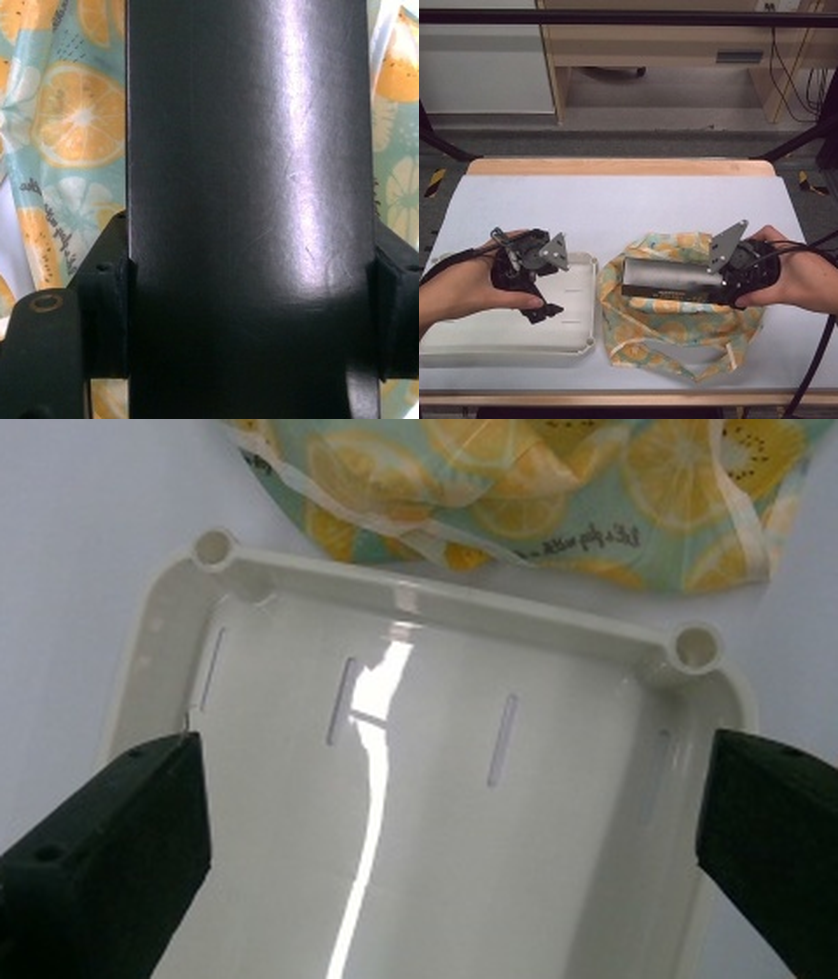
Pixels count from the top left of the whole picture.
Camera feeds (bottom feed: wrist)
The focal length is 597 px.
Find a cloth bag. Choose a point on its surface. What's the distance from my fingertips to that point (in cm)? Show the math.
Where the fingertips would meet: at (439, 765), depth ≈ 11.4 cm
Cloth bag: at (521, 472), depth ≈ 15.1 cm
Ahead = object depth − fingertip depth = 15.1 − 11.4 = 3.7 cm
Right of the fingertips ≈ 2.4 cm
Down from the fingertips ≈ -7.2 cm
Distance = √(ahead² + right² + down²) = √(3.7² + 2.4² + (-7.2)²) = 8.4 cm
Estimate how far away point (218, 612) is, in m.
0.241
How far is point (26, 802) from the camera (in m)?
0.253
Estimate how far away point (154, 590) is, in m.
0.209
